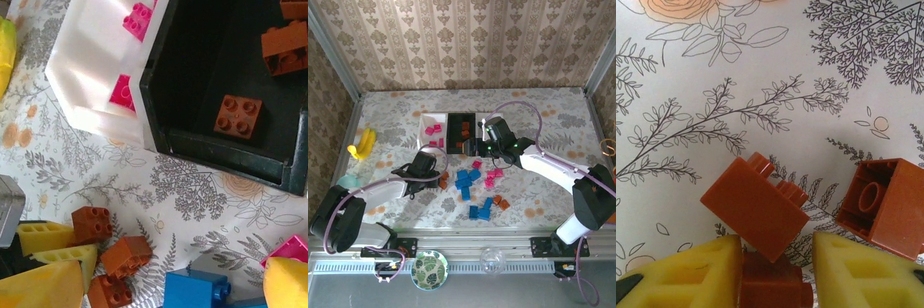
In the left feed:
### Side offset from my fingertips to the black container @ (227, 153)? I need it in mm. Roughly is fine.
Right by 40 mm

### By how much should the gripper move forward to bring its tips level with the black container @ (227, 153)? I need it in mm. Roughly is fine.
117 mm

